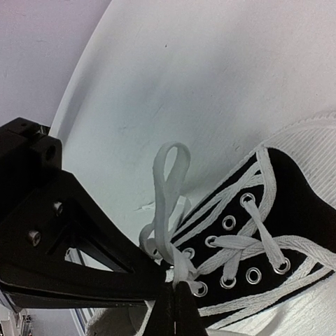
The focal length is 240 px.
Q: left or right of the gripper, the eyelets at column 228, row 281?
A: Right.
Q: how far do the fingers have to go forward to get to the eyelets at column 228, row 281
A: About 0.6 inches.
